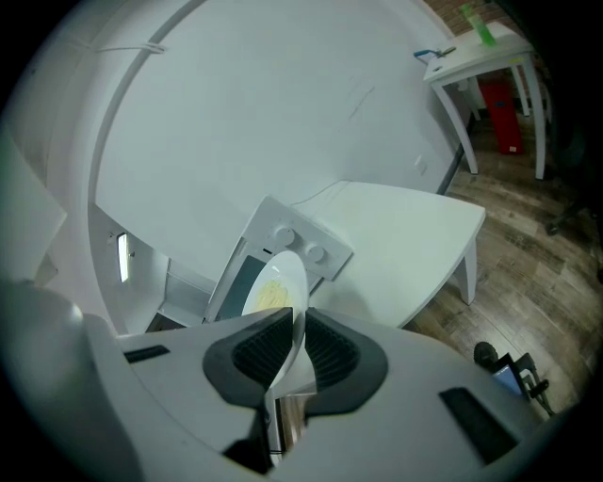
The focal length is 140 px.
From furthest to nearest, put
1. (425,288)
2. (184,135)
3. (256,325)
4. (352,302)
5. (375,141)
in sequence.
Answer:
(375,141) > (184,135) > (352,302) > (425,288) > (256,325)

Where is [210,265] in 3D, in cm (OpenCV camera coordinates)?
(-53.6, 14.9, 77.9)

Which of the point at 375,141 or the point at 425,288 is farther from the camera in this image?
the point at 375,141

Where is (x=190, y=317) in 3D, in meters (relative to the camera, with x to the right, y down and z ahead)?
(-3.362, 2.404, 3.488)

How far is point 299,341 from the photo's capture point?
0.103 m

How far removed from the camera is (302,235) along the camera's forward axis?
0.306m

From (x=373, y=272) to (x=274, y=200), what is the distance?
26.3 centimetres

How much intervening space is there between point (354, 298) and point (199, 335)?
0.319 m

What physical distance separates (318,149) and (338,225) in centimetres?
41.0

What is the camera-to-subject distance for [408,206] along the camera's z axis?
0.283 m

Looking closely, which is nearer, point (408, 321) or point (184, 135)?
point (408, 321)

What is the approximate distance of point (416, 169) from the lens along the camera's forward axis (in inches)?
28.66

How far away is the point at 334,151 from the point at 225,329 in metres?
0.781

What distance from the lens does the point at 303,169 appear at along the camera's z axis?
651 mm

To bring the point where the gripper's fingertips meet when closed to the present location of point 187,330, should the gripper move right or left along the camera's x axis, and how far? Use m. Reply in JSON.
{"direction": "left", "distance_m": 0.052}

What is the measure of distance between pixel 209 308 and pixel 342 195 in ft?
2.082

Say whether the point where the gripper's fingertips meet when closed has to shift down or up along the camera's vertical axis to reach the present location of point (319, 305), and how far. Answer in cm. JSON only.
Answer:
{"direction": "down", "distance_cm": 13.4}

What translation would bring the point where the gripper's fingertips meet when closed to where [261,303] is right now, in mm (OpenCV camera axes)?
(-38, 22, 52)

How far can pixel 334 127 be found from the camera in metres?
0.581

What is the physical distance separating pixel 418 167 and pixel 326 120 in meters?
0.686

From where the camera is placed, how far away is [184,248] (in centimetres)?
70.6

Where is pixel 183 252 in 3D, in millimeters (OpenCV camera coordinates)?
(-693, 73, 717)

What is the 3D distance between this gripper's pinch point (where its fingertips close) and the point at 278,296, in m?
0.040

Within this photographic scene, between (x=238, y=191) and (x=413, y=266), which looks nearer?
(x=413, y=266)

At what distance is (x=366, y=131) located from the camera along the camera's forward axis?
602 mm

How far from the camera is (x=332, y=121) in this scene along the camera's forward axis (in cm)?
56.7

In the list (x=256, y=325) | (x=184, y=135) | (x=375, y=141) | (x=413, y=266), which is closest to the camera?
(x=256, y=325)
